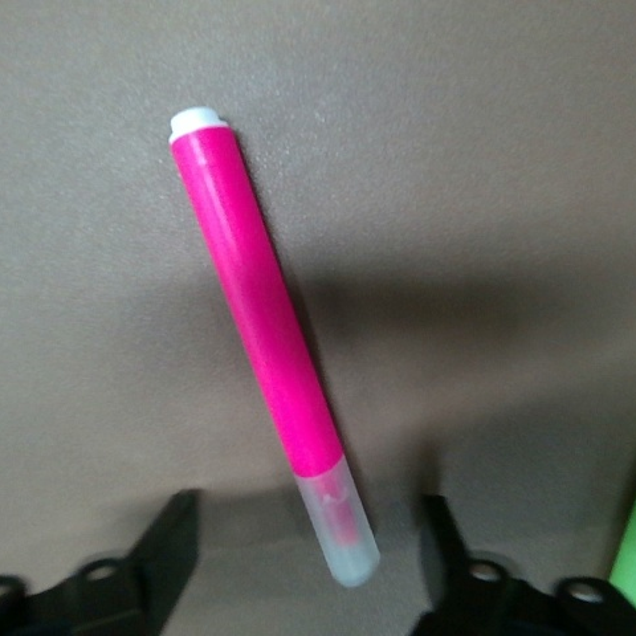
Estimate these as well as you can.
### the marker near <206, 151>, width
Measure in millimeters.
About 14 mm across.

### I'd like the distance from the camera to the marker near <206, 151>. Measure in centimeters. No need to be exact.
12 cm, roughly.

